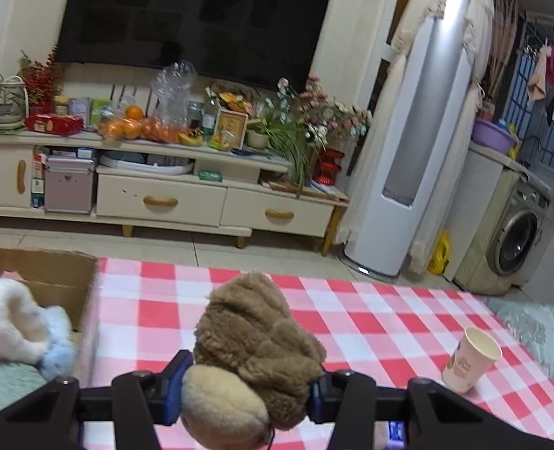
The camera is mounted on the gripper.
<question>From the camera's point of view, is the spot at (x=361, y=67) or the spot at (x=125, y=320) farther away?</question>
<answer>The spot at (x=361, y=67).</answer>
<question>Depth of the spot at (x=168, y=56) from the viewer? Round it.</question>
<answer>About 134 centimeters.</answer>
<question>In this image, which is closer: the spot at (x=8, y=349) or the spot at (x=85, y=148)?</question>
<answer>The spot at (x=8, y=349).</answer>
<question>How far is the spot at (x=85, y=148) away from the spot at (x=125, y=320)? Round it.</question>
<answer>About 105 centimeters.</answer>
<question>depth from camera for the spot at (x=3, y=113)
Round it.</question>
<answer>About 108 centimeters.</answer>
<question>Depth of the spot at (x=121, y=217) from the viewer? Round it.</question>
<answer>About 130 centimeters.</answer>
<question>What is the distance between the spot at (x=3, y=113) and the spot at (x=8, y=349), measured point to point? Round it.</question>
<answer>About 142 centimeters.</answer>
